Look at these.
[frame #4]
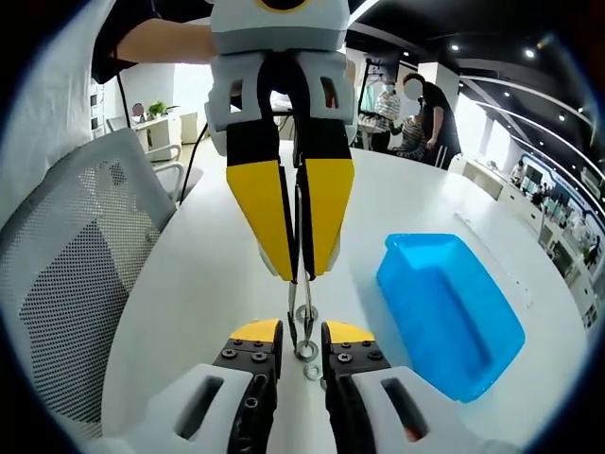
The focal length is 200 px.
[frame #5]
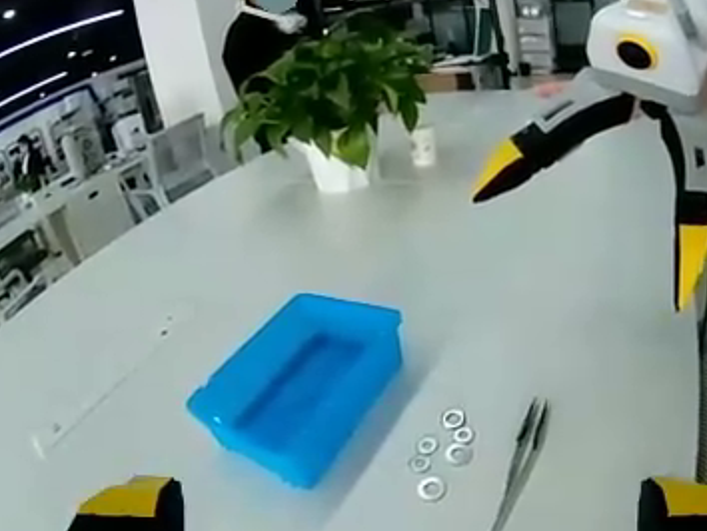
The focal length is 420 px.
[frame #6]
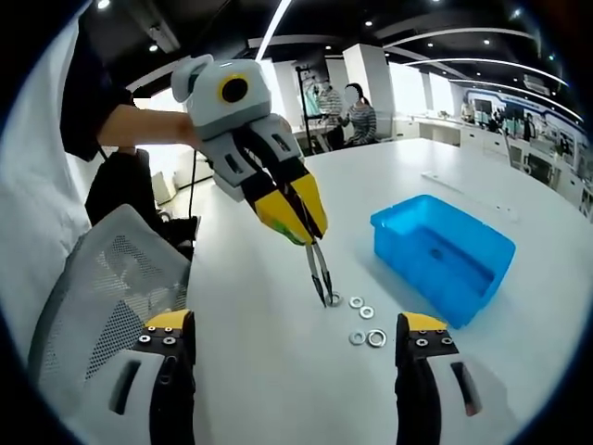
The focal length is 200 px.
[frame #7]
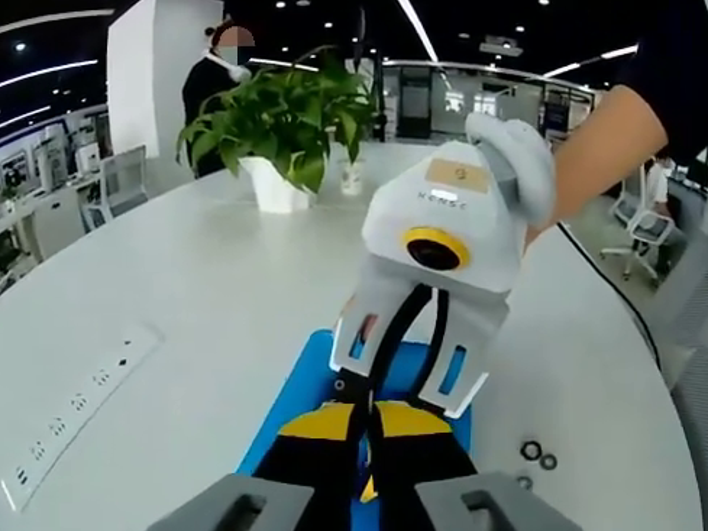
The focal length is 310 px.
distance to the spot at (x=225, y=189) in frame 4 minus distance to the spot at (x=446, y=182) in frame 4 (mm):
-276
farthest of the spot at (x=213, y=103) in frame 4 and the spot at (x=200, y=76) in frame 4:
spot at (x=200, y=76) in frame 4
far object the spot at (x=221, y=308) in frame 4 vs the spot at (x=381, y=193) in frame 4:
spot at (x=381, y=193) in frame 4
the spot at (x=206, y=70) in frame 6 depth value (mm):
103
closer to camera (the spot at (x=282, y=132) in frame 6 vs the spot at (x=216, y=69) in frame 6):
spot at (x=216, y=69) in frame 6
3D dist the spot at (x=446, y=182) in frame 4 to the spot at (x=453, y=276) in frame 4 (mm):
591
